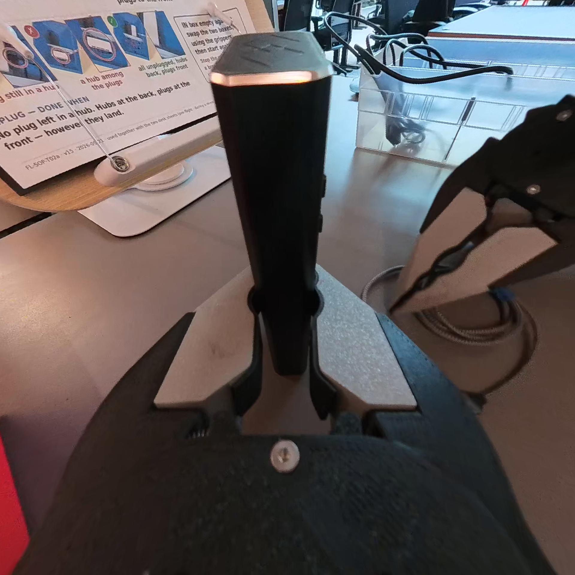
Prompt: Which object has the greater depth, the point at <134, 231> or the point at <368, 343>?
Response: The point at <134, 231> is further away.

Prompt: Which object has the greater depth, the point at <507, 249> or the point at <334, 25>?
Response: The point at <334, 25> is further away.

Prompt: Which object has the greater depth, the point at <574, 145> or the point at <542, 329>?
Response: The point at <542, 329> is further away.

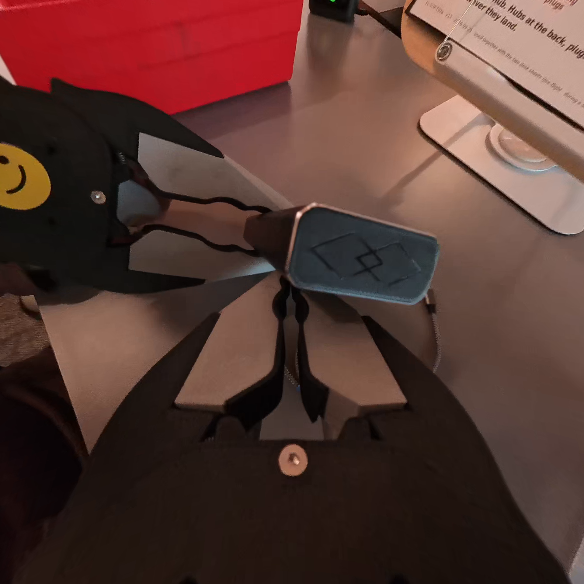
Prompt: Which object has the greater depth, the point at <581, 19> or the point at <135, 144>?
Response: The point at <581, 19> is further away.

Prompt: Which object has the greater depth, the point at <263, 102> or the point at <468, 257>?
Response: The point at <263, 102> is further away.

